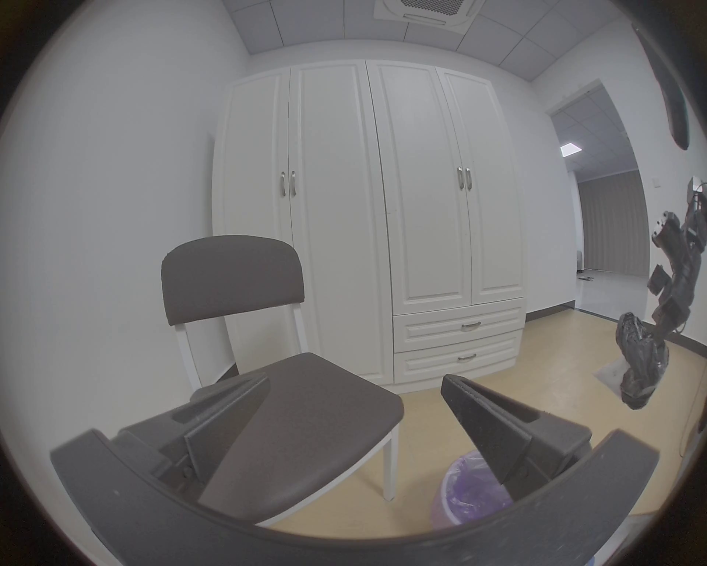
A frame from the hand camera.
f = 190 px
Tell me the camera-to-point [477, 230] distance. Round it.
approx. 79cm
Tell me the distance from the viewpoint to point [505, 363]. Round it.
approx. 90cm
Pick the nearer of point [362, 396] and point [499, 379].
point [362, 396]
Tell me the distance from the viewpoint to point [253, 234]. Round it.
approx. 76cm
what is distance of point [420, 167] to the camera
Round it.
approx. 74cm
